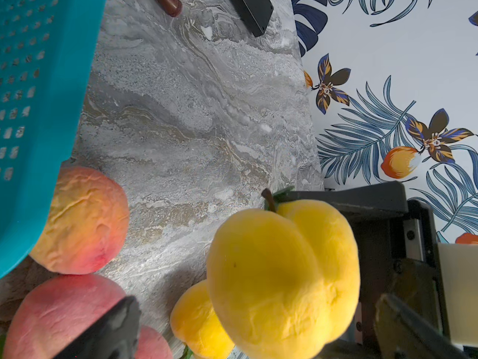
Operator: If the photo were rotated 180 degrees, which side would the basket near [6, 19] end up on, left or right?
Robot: right
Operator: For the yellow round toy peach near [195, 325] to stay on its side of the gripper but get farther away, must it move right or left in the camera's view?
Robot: left
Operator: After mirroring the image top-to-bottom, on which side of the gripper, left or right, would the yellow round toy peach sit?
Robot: left
